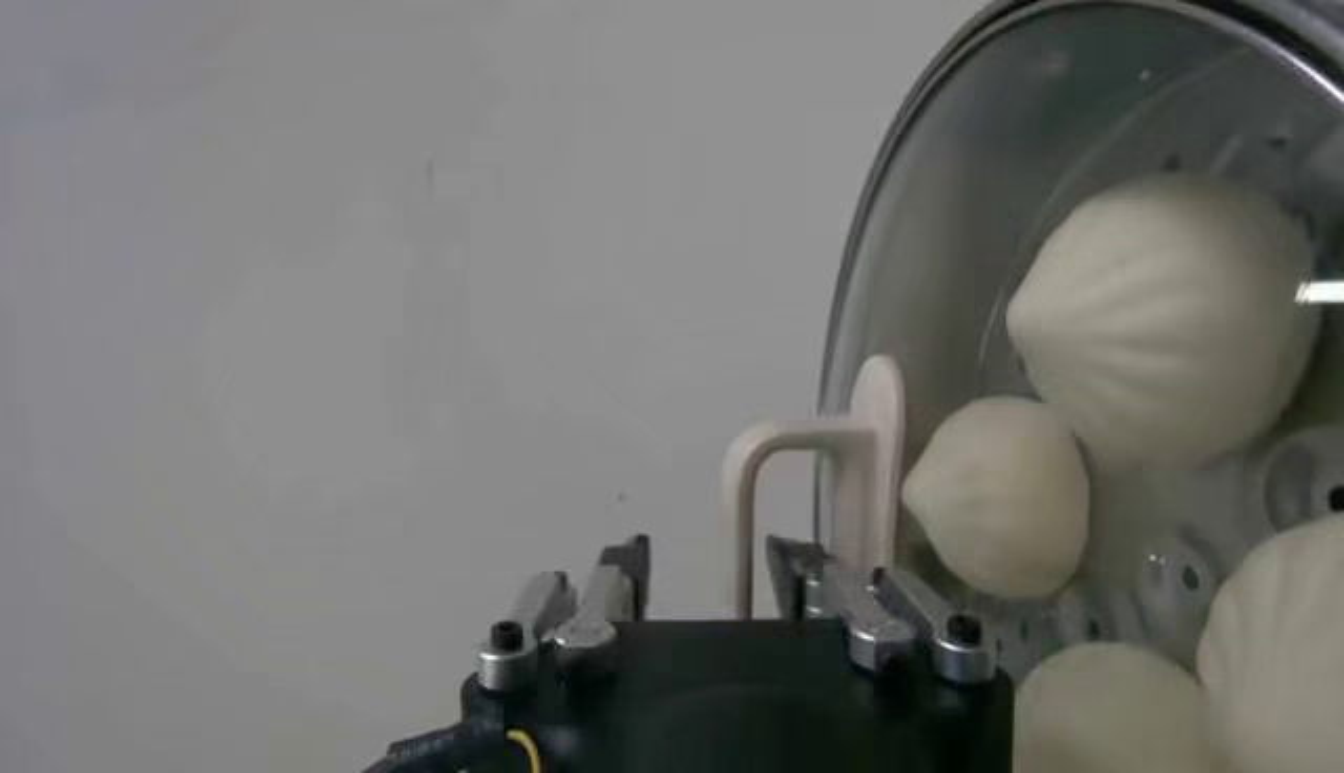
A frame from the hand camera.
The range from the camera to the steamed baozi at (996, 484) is 24.1 centimetres.
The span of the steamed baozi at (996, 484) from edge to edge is 6.3 centimetres.
